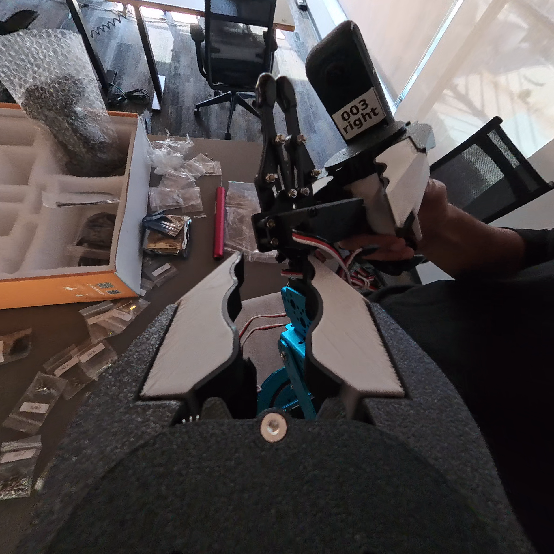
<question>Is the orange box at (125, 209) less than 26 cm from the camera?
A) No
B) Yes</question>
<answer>A</answer>
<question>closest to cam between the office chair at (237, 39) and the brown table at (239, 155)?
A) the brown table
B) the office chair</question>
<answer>A</answer>
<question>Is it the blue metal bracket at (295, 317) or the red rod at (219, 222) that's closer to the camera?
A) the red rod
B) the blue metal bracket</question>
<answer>B</answer>
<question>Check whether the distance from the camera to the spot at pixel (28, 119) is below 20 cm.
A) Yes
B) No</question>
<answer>B</answer>
